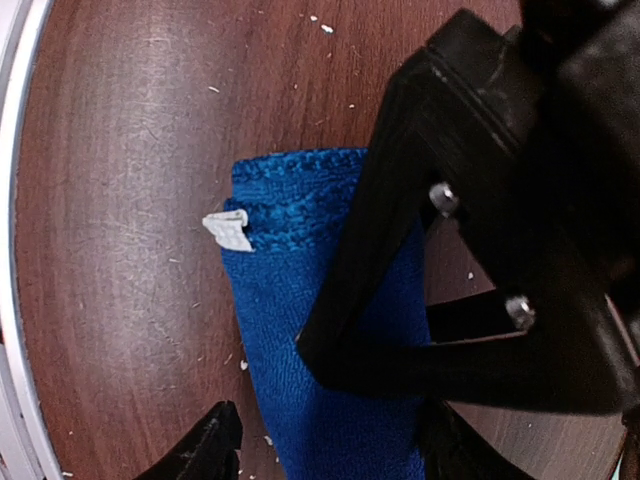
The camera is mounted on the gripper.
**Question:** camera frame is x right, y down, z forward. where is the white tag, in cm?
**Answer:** -2.4, -0.3, 8.1

